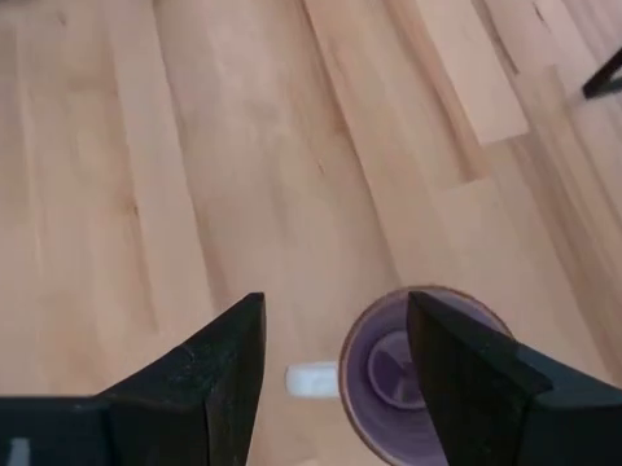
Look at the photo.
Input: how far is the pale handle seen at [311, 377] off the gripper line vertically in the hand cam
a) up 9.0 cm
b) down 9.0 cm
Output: b
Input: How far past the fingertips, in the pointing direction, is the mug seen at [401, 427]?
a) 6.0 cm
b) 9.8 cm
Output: a
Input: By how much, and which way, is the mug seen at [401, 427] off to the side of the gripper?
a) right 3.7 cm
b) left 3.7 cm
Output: a
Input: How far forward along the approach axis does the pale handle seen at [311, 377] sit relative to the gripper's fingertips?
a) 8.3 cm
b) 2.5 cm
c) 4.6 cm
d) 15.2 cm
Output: a
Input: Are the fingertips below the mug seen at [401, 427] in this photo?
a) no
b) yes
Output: a
